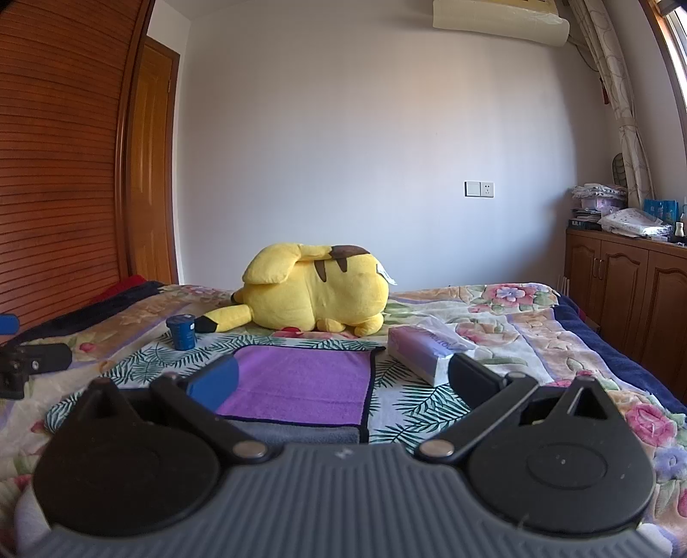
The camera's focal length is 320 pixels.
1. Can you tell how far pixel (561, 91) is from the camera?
1377 millimeters.
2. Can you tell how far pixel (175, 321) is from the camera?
609 millimeters.
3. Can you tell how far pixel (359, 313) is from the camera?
777 millimeters.
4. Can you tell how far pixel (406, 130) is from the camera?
1621 millimeters.
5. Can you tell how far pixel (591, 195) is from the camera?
1268 millimeters.
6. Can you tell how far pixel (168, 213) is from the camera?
1841 millimeters.
